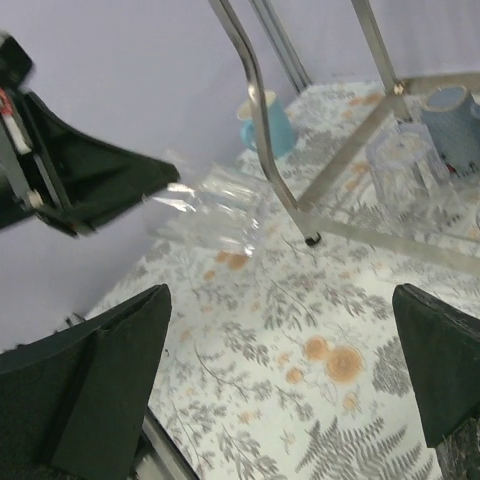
[request] In this photo, with respect to the floral cloth at pixel [282, 382], does the grey-blue cup appear left or right?
[a] left
[b] right
[reply] [b]
[request] To head to the floral cloth at pixel [282, 382], should the grey-blue cup move down or up in the image?
[a] up
[b] down
[reply] [b]
[request] fingertips short of the floral cloth at pixel [282, 382] after moving the gripper 4 inches forward?
[a] No
[b] Yes
[reply] [a]
